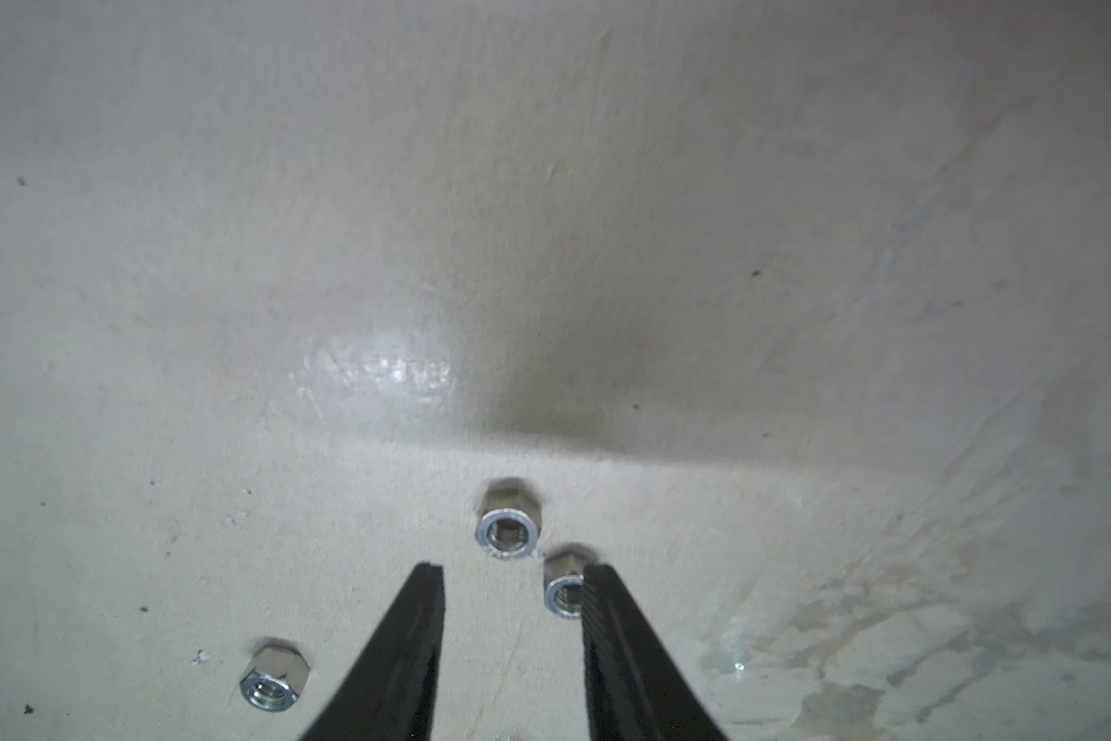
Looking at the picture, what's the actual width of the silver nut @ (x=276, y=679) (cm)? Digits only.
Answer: 2.0
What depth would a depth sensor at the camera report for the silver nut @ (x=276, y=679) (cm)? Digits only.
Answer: 15.4
